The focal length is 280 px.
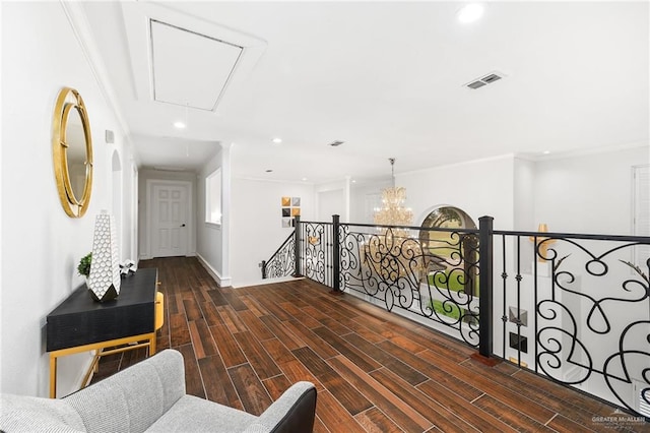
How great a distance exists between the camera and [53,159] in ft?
4.72

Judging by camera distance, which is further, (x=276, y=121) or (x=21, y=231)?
(x=276, y=121)

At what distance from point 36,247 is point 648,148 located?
7.35 metres

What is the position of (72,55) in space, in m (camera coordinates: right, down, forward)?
(-1.58, -1.01, 1.74)

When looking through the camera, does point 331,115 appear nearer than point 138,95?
No

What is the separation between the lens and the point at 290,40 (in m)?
1.95

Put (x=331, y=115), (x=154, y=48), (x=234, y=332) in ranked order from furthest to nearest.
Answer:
(x=331, y=115)
(x=234, y=332)
(x=154, y=48)

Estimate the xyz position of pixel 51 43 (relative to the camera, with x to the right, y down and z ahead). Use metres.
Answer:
(-1.42, -0.90, 1.43)

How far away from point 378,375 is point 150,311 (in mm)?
1587

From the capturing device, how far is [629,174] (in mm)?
4609

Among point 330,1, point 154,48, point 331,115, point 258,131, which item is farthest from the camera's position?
point 258,131

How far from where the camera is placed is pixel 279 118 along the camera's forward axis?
3541mm

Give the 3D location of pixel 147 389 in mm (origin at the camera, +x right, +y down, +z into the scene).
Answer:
(-694, 678, 1086)

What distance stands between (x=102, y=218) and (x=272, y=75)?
172cm

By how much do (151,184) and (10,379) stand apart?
761 centimetres

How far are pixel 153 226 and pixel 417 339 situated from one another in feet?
24.9

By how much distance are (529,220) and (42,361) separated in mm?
7050

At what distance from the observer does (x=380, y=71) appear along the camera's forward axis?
237 centimetres

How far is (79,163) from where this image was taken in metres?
1.80

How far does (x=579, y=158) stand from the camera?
16.9ft

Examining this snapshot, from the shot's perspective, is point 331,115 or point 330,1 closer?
point 330,1

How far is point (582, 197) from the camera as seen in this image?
512 centimetres

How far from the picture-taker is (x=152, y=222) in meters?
7.62
